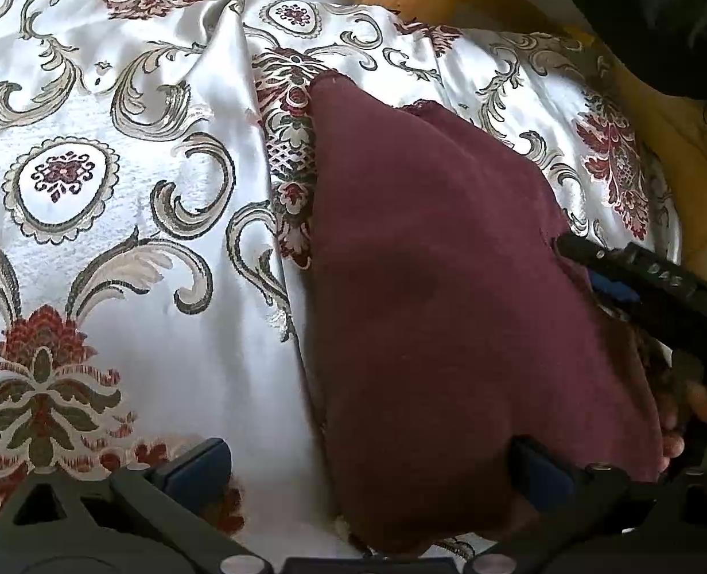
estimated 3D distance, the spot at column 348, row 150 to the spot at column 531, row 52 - 0.35 metres
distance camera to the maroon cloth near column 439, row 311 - 0.16 metres
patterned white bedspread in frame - true
